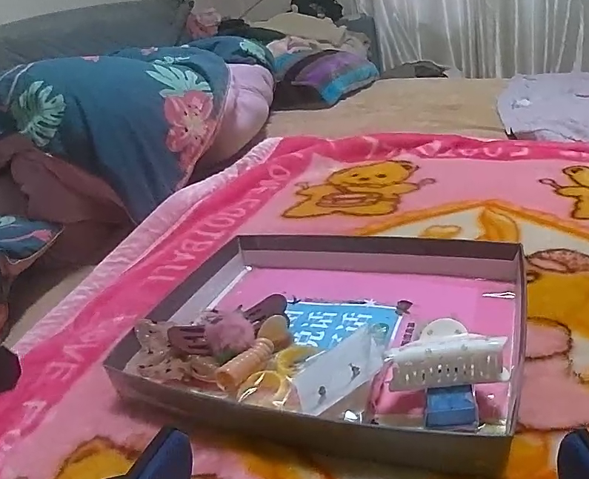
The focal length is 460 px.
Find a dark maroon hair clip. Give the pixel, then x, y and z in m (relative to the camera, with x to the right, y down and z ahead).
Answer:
(192, 337), at (-0.082, 0.075, 0.352)

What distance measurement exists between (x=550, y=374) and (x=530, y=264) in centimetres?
15.8

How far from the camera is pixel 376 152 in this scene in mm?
783

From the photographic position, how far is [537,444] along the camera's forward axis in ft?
0.74

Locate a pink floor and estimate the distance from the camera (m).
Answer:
[496,393], 0.265 m

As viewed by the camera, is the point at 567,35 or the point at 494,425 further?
the point at 567,35

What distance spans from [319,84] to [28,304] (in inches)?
41.82

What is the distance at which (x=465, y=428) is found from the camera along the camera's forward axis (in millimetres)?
234

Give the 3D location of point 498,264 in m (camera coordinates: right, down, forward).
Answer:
(0.184, 0.019, 0.383)

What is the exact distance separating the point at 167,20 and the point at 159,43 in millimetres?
167

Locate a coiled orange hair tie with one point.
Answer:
(244, 365)

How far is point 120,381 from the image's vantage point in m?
0.32

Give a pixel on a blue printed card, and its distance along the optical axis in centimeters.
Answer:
(333, 317), 38.2 centimeters

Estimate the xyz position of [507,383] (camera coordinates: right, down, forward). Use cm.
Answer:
(14.2, 9.5, 26.9)

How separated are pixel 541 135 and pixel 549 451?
682 millimetres

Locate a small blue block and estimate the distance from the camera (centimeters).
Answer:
(452,404), 23.8 centimeters

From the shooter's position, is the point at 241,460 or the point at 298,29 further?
the point at 298,29

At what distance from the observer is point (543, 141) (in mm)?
698

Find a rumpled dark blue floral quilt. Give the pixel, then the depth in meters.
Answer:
[97,116], 0.595 meters

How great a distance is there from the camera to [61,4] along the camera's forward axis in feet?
5.17

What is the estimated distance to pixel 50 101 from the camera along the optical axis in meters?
0.56

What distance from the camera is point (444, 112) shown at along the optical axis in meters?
1.08

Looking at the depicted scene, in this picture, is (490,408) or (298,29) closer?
(490,408)
